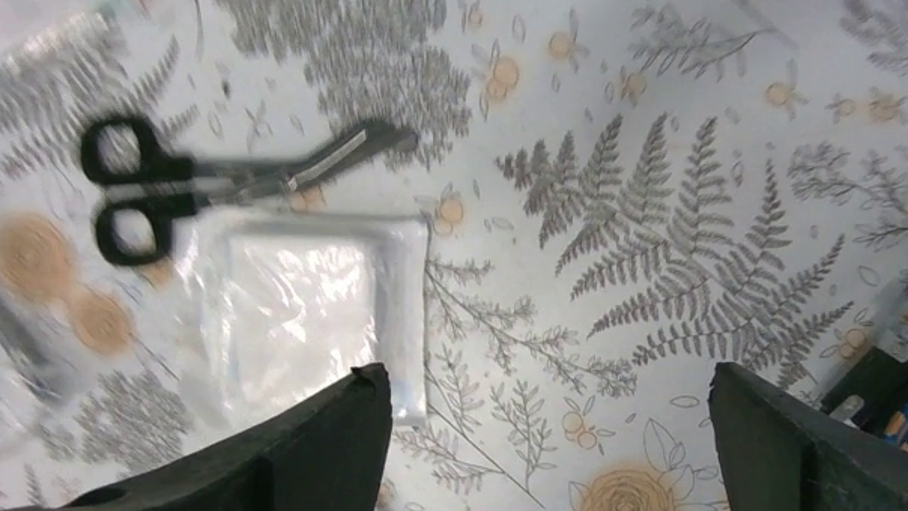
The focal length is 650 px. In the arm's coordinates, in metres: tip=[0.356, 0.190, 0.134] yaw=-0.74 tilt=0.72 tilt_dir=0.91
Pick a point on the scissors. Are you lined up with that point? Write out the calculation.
Scissors: at (164, 175)
Spot straight below the gripper: (573, 290)
Offset right in the picture ≈ -0.174 m
Offset up in the picture ≈ 0.050 m
Picture right, in the arm's axes = (cos(yaw), sin(yaw)) = (cos(-0.74), sin(-0.74)) = (0.738, -0.674)
Picture up, in the arm's axes = (-sin(yaw), cos(yaw)) = (0.674, 0.738)
Move = offset right × picture right + offset up × picture up = -0.174 × (0.738, -0.674) + 0.050 × (0.674, 0.738) = (-0.095, 0.154) m
Goal = tip + move = (0.356, 0.190) + (-0.095, 0.154) = (0.261, 0.344) m
Length of the move = √((-0.095)² + 0.154²) = 0.181 m
Lined up (within 0.02 m)? 0.181 ≥ 0.02, so no
